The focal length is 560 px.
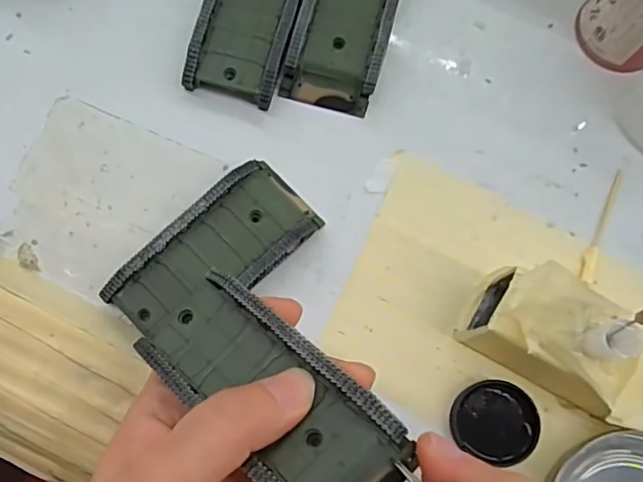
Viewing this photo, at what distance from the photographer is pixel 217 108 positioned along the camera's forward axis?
0.913ft

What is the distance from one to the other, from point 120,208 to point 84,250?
2.7cm

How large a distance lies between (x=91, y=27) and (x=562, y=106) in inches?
9.23

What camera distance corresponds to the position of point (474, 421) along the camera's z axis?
0.826 feet

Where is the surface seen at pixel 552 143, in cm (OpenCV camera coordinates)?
(10.7, -4.4, 30.1)

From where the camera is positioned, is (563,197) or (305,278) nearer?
(305,278)

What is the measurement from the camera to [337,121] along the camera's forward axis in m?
0.288

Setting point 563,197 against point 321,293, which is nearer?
point 321,293

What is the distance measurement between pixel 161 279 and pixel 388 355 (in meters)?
0.106

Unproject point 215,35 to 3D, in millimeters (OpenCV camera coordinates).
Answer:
(-52, -97, 280)

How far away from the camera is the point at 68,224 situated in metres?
0.250

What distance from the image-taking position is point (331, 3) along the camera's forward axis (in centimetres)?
29.2

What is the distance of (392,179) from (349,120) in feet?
0.117

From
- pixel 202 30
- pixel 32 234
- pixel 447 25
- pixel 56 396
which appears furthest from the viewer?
pixel 447 25

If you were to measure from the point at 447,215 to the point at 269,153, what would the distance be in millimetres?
89

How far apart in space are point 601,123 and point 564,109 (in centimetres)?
1.8

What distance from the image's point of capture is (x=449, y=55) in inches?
12.08

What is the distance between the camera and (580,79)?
12.34 inches

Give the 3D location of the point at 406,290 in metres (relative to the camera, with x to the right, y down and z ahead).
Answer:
(0.037, 0.024, 0.267)

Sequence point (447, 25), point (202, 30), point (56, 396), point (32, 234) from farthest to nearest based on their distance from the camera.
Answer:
point (447, 25)
point (202, 30)
point (32, 234)
point (56, 396)

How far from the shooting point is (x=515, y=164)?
0.970 feet

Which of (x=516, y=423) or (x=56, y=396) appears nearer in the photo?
(x=56, y=396)

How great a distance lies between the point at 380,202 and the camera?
0.278 meters
